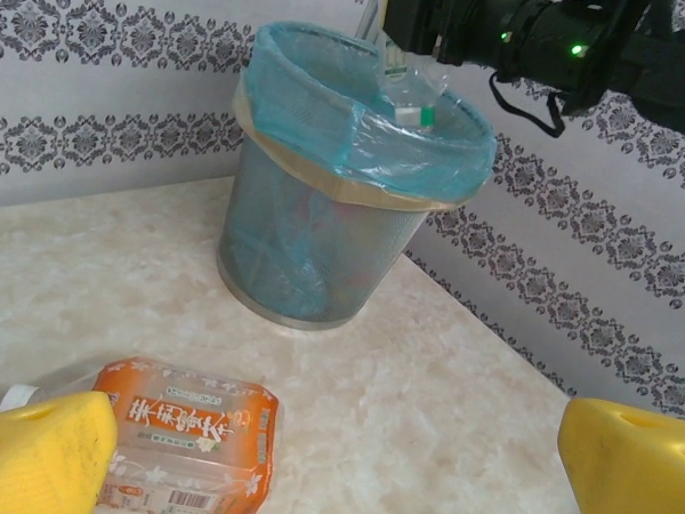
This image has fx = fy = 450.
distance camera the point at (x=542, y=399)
636 mm.
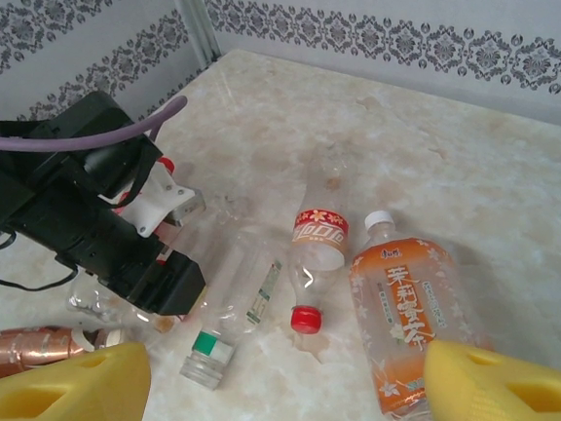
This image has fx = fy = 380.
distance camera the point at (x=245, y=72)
757 mm.
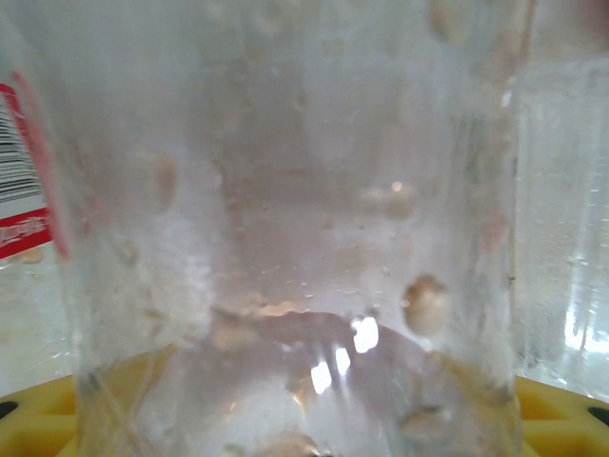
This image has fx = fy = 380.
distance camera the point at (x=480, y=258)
151 mm.
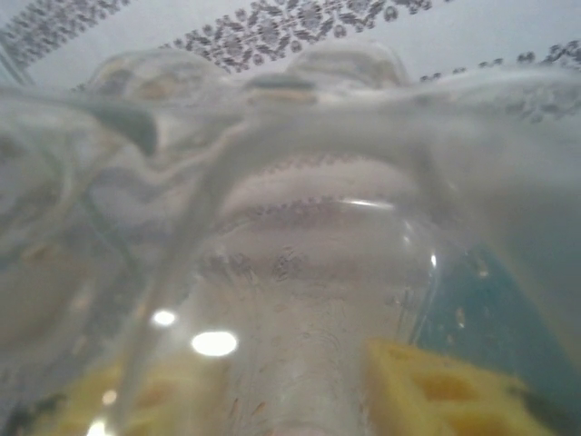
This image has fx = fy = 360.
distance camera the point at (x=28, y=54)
671 mm.
